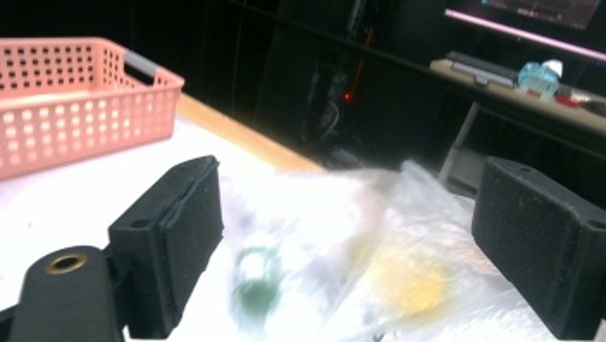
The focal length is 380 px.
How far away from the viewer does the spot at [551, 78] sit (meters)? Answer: The spot at [551, 78] sits about 1.107 meters away.
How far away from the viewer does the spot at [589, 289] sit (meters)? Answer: The spot at [589, 289] sits about 0.067 meters away.
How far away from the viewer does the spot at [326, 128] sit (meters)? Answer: The spot at [326, 128] sits about 2.040 meters away.
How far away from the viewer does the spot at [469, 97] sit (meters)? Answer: The spot at [469, 97] sits about 1.017 meters away.
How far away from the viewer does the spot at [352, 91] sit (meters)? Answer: The spot at [352, 91] sits about 2.111 meters away.
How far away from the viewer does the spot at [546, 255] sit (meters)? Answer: The spot at [546, 255] sits about 0.075 meters away.
